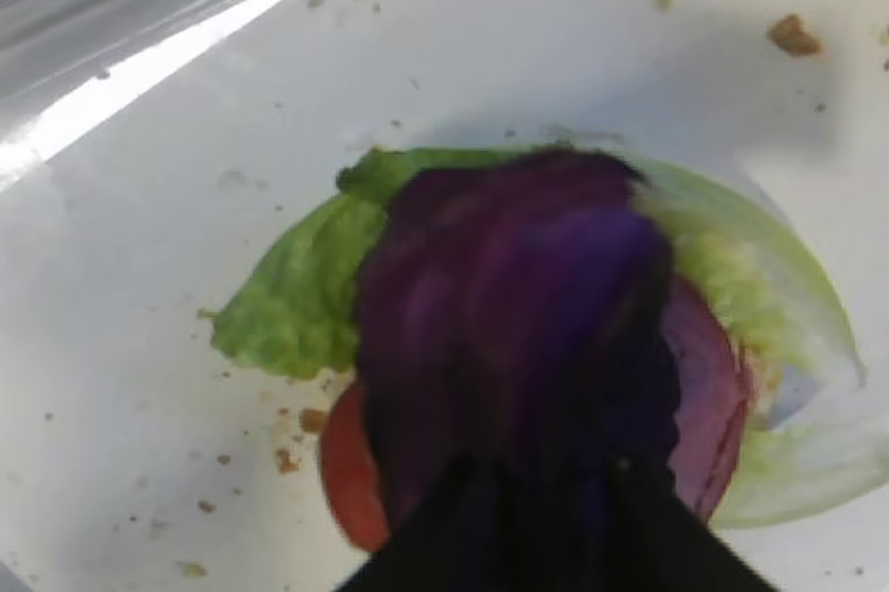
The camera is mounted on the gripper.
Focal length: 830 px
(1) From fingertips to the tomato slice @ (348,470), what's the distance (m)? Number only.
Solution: 0.049
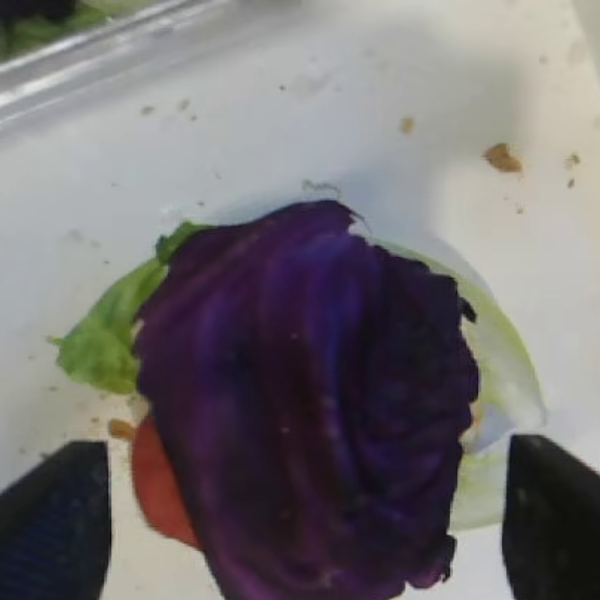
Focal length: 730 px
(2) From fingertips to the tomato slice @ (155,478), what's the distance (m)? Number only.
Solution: 0.065
